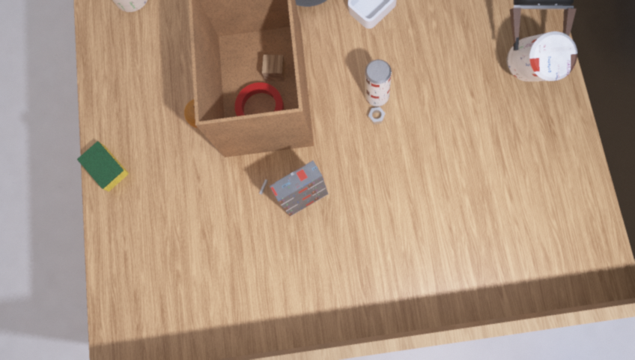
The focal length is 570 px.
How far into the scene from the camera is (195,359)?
3.825ft

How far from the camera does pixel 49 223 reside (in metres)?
2.134

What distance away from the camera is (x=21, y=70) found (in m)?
2.295

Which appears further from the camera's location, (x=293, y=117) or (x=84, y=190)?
(x=84, y=190)

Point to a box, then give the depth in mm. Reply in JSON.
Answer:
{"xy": [299, 188], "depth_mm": 1056}

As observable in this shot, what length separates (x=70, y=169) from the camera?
2177mm

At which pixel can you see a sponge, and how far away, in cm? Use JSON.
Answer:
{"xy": [102, 166], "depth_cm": 124.5}

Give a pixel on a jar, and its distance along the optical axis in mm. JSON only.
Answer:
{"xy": [543, 57], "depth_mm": 1055}

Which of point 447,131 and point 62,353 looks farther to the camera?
point 62,353

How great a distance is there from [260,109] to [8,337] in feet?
4.740

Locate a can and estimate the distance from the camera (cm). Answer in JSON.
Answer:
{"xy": [377, 82], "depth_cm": 113.0}

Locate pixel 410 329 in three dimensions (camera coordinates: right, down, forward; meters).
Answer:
(0.188, 0.301, 1.142)

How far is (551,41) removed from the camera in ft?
3.447

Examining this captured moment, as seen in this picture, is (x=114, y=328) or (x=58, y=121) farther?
(x=58, y=121)

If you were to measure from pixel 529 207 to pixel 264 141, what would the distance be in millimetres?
566

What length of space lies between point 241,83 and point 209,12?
0.556 feet

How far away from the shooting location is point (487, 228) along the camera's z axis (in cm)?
117.6

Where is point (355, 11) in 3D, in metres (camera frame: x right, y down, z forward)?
(0.085, -0.379, 1.279)

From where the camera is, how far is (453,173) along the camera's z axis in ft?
3.965

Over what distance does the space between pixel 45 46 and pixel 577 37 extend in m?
2.006

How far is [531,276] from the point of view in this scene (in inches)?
45.11
